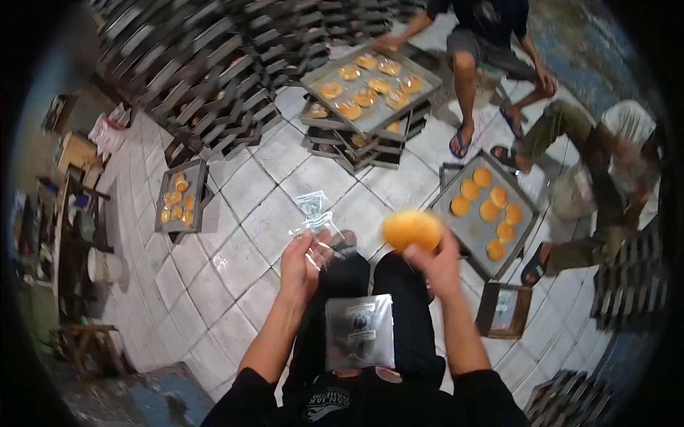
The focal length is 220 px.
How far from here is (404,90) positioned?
0.77 metres

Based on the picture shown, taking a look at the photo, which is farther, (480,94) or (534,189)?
(480,94)

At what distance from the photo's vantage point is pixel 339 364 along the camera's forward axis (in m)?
0.39

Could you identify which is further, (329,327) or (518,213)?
(518,213)

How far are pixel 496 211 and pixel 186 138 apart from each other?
6.615 feet

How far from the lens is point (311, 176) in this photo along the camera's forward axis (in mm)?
1098

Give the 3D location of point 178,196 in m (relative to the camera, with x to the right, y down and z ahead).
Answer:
(-1.066, -0.116, 1.141)

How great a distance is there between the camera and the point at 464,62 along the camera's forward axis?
623mm

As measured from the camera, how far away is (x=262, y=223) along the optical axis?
108.7cm

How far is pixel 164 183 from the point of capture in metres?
1.17

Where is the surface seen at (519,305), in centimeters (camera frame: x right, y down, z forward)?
(79.7, 40.6, 67.2)

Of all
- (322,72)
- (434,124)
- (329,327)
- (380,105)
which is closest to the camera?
(329,327)

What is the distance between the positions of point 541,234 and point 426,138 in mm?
855

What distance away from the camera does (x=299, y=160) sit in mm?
1133

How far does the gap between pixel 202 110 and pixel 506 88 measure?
1969 mm

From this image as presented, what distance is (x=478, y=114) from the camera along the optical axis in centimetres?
107.8

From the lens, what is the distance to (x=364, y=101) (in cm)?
76.8

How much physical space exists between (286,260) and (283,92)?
132.7 centimetres

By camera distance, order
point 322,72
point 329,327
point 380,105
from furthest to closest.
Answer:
point 322,72 > point 380,105 > point 329,327

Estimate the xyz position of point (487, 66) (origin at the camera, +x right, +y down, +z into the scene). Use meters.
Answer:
(0.738, -0.746, 0.721)

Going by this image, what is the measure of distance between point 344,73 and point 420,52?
2.528ft

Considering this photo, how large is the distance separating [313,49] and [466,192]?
1216mm
